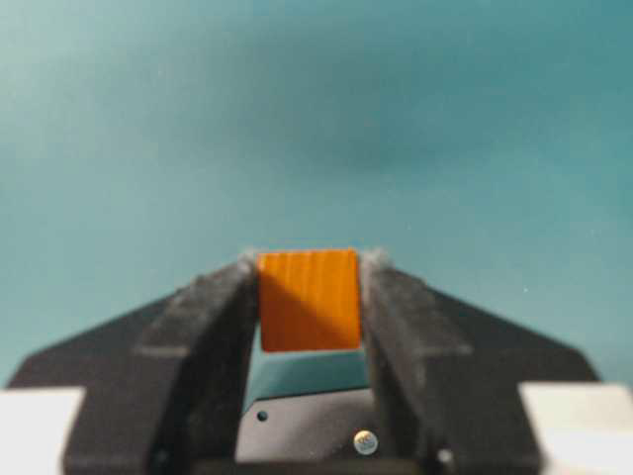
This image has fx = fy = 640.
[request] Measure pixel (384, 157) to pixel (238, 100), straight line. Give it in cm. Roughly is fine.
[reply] Approximately 8 cm.
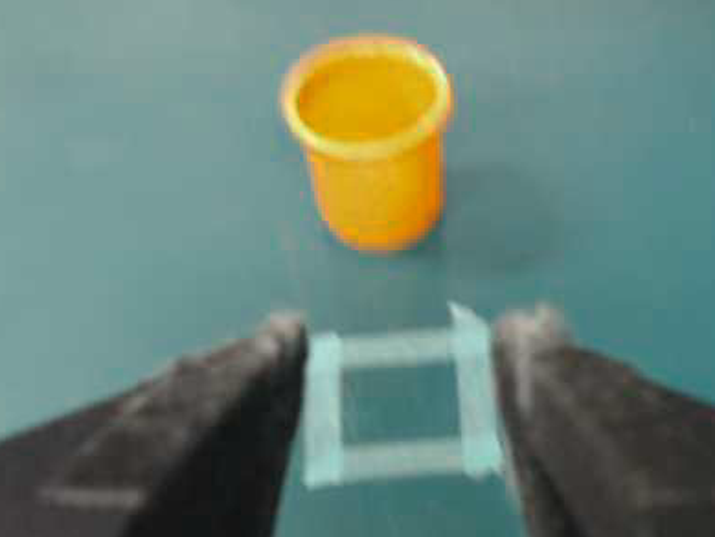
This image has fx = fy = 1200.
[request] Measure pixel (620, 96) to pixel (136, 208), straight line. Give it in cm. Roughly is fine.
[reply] Approximately 20 cm.
